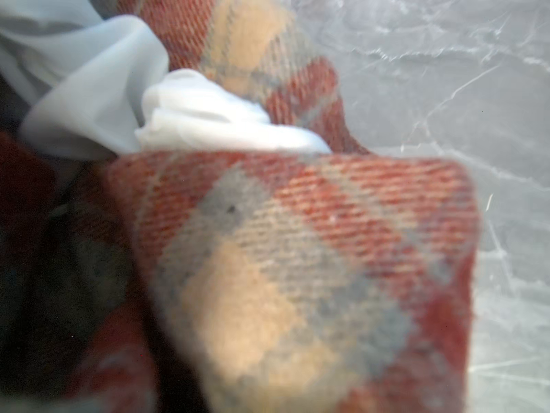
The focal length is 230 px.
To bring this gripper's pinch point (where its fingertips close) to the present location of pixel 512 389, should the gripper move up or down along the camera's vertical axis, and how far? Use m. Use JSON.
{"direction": "down", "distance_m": 0.065}

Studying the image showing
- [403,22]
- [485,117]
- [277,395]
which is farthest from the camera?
[403,22]

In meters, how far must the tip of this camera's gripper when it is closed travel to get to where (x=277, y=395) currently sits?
0.041

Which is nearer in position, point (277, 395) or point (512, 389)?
point (277, 395)

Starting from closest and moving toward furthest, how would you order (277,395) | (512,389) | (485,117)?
(277,395) < (512,389) < (485,117)

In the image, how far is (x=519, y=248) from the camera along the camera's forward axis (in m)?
0.158

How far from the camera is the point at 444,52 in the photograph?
0.615 ft

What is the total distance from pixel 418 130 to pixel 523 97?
0.247 feet

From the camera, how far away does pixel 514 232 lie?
159 mm

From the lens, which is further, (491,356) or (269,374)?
(491,356)

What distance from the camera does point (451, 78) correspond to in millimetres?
183

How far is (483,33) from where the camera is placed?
0.593 feet

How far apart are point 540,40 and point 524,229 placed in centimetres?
13.9

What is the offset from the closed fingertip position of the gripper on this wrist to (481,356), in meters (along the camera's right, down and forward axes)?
(0.140, 0.048, 0.061)

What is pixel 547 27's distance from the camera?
0.553 feet

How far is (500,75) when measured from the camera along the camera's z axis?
0.174 metres

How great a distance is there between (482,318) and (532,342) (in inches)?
1.16

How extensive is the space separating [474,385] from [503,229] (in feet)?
0.337

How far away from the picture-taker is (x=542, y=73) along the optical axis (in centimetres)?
16.6

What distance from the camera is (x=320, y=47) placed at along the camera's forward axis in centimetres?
22.0

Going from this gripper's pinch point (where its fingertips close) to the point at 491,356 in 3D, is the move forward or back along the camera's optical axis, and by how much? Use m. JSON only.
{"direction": "forward", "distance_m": 0.059}

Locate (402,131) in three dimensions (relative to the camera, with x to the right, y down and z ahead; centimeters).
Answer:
(10.7, -5.9, 18.9)

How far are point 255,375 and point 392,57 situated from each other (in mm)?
242

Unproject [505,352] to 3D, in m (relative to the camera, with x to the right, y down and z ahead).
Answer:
(0.156, 0.092, 0.153)

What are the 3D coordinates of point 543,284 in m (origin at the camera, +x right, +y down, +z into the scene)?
(0.182, 0.049, 0.152)

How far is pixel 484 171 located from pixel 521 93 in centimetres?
6.4

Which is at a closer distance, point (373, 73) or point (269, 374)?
point (269, 374)
